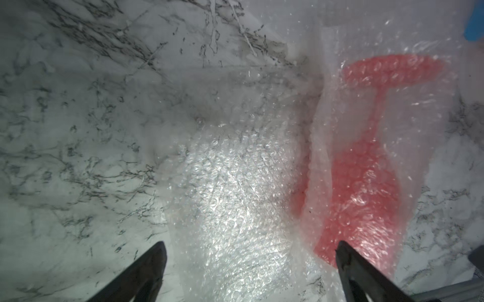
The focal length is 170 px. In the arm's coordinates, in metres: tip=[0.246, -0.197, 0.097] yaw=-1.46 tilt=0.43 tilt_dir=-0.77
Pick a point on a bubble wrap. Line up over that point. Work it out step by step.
Bubble wrap: pixel (231, 175)
Where the gripper would land: (219, 188)
Gap right in the image ~ 0.011 m
Gap up in the image ~ 0.013 m
Image right, in the arm's axes = (cos(yaw), sin(yaw)) = (cos(-1.46), sin(-1.46)) = (0.111, -0.994)
Image up, in the arm's axes = (-sin(yaw), cos(yaw)) = (0.994, 0.111)
Move = gap right * image right + gap up * image up = 0.011 * (0.111, -0.994) + 0.013 * (0.994, 0.111) = (0.014, -0.009) m
New position = tip + move = (0.246, -0.197) + (0.014, -0.009) = (0.260, -0.206) m
Length of the move = sqrt(0.014**2 + (-0.009)**2) = 0.017 m
Lined up already (within 0.02 m)? 0.017 < 0.02, so yes
